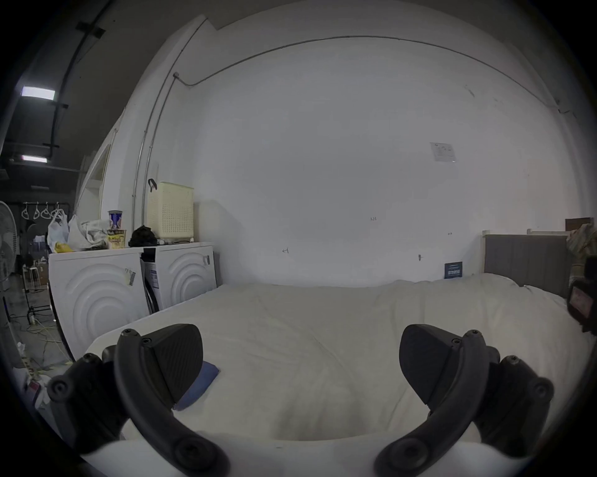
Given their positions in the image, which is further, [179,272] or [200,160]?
[200,160]

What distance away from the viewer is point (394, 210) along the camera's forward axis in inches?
43.51

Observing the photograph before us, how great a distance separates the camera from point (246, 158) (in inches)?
54.95

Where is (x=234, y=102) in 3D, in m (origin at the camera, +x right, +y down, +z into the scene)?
(-0.690, -1.464, 1.442)

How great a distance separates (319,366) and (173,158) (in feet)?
8.052

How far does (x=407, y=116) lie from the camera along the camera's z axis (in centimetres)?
103.0

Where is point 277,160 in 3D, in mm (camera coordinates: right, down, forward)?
(-173, -627, 1320)

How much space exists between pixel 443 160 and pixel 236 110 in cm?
194.9

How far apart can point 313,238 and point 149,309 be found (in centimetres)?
119.0

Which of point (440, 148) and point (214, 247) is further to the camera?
point (214, 247)

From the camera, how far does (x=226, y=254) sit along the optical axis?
1466 millimetres

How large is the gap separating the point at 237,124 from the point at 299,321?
1.745m

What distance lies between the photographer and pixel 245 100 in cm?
140.4

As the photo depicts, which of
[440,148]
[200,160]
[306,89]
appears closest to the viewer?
[440,148]

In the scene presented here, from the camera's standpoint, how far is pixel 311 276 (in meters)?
1.264

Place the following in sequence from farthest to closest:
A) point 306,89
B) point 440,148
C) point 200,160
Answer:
point 200,160
point 306,89
point 440,148

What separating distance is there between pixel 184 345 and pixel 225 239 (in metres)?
1.521

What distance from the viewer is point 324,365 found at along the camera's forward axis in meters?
0.395

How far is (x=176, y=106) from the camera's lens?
154.9 cm

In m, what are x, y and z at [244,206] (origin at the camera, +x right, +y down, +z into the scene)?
(-0.452, -0.269, 1.405)

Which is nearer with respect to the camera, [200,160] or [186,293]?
[186,293]

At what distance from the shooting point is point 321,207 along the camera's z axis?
4.063 feet

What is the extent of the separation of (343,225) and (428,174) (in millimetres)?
780
